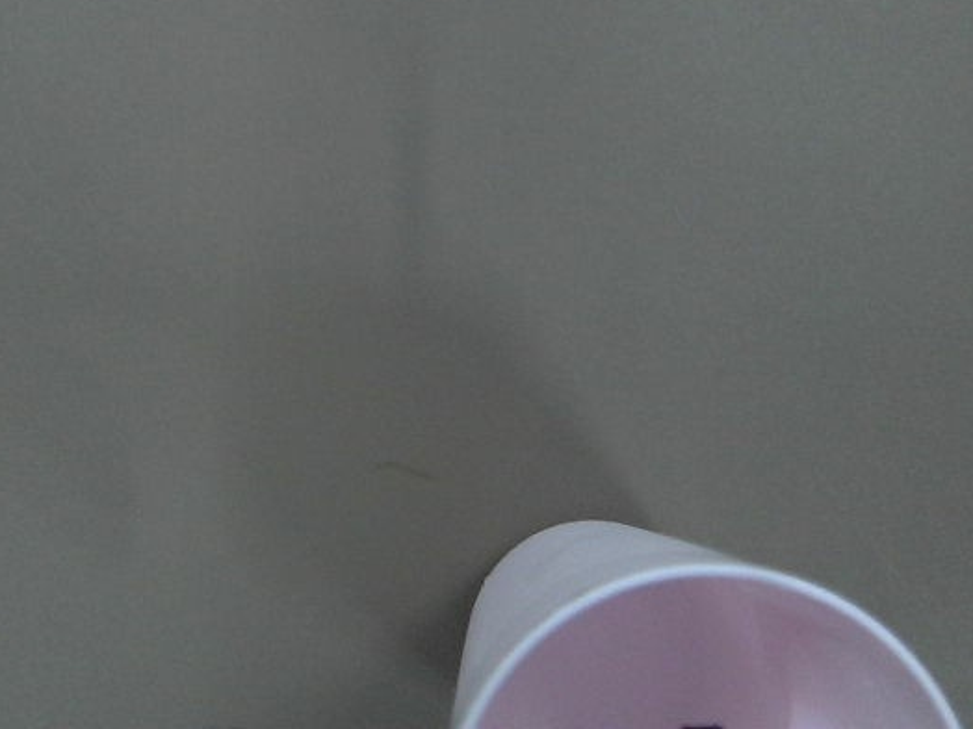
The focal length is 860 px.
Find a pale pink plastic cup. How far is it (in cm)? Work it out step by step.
Position in the image: (780, 650)
Edge pixels: (470, 625), (881, 625)
Span in the image = 881 - 470 = 411 px
True span: about 9.9 cm
Distance = focal length * true span / span in the image = 860 * 9.9 / 411 = 20.7 cm
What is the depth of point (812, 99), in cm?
21.4
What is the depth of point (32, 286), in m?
0.21
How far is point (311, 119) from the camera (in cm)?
21.4
